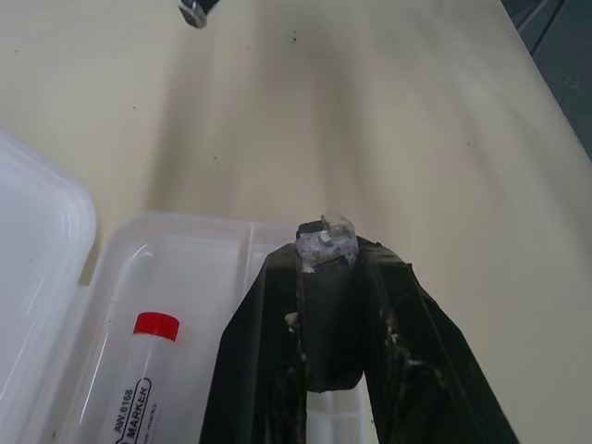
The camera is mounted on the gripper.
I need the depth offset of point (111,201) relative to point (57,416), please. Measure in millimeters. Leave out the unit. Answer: 40
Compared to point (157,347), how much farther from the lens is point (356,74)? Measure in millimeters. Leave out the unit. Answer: 95
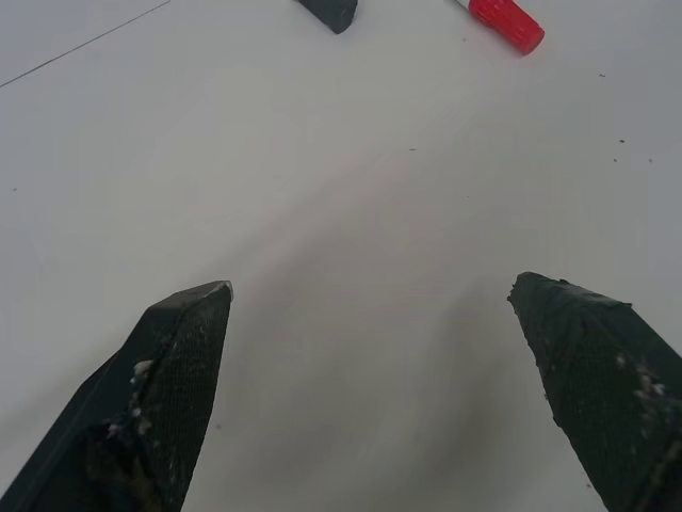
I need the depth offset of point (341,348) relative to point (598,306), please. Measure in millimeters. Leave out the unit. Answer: 54
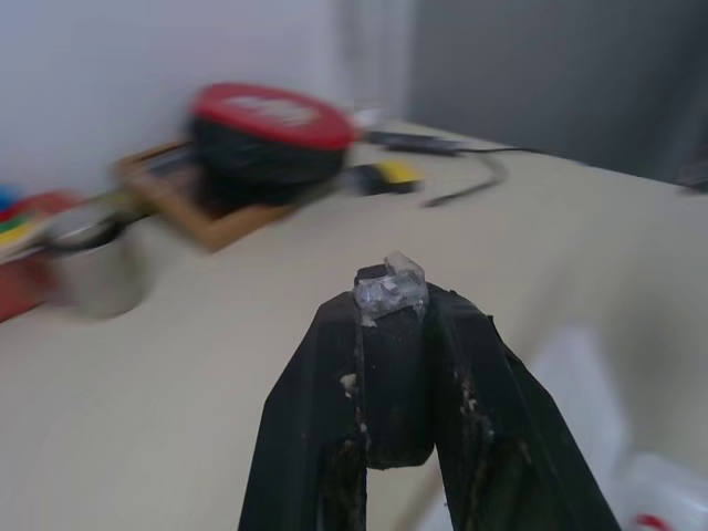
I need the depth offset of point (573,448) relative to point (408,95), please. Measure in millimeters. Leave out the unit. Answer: -842
